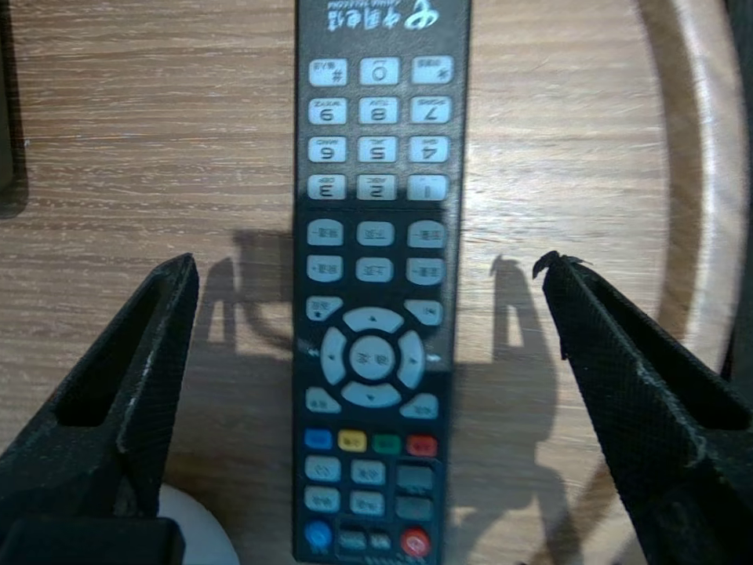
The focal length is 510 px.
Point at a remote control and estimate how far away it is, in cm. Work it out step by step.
Position in the image: (381, 149)
Opposite edges: (295, 279), (455, 283)
Size in the image = √((455 - 295)² + (283 - 279)²) = 160 px
Real size ≈ 4.7 cm
Distance = focal length × real size / size in the image = 510 × 4.7 / 160 = 15.0 cm
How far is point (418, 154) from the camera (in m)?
0.142
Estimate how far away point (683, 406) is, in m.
0.079
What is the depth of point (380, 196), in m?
0.145
